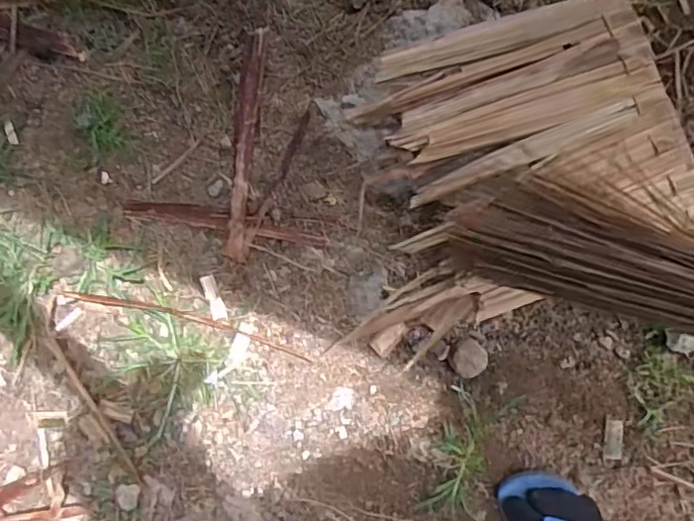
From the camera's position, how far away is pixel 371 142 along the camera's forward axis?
0.792 metres

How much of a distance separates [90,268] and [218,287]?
7.97 inches

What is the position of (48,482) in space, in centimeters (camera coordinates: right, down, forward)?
(-45.4, 33.7, 90.0)

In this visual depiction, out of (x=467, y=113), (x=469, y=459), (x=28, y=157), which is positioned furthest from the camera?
(x=28, y=157)

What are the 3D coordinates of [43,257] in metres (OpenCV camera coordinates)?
(-0.452, -0.005, 0.883)

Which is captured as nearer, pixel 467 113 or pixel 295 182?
pixel 467 113

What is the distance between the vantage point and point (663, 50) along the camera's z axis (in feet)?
2.532

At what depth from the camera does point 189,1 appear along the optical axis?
85.0 centimetres

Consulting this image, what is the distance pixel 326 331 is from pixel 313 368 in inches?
2.28

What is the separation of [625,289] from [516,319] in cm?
31.1

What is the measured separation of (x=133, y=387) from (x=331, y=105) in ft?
1.667

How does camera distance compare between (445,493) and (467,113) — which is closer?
(467,113)

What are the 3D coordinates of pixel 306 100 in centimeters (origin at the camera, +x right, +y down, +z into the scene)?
(-5.6, -22.0, 81.3)

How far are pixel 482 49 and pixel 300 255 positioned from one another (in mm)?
359

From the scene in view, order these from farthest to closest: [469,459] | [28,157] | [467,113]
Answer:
[28,157] > [469,459] > [467,113]

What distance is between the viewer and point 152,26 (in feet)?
2.830

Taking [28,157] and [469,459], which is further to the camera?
[28,157]

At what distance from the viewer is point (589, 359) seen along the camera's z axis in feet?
2.599

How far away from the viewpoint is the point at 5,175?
35.52 inches

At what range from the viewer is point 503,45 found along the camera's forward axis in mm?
741

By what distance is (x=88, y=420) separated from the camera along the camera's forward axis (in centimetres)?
88.6

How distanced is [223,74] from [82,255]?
33.8 centimetres

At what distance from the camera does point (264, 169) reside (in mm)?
827
